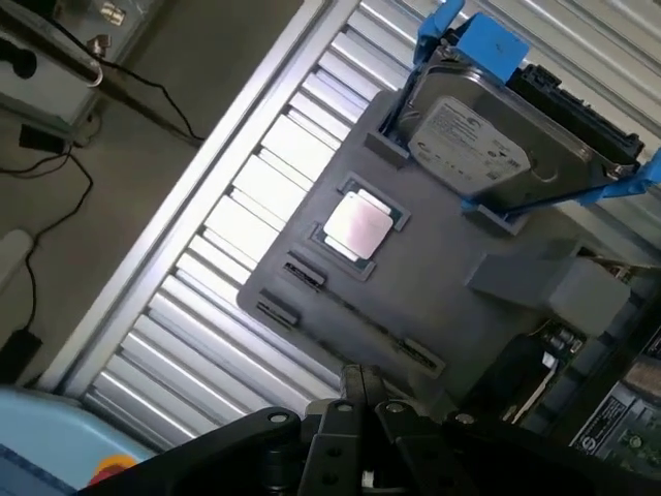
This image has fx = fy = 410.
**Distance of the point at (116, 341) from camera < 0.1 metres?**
no

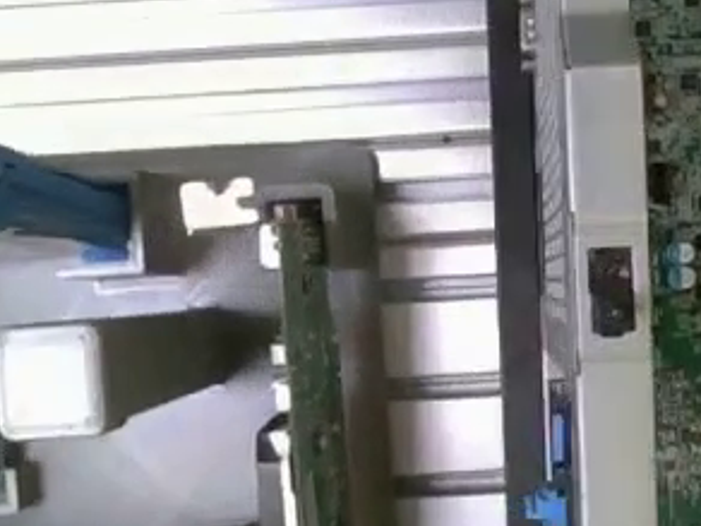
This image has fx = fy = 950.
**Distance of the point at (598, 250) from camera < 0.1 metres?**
no

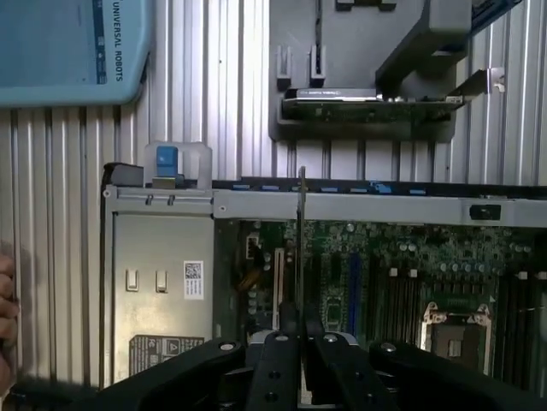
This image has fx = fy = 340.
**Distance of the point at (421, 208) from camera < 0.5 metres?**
yes

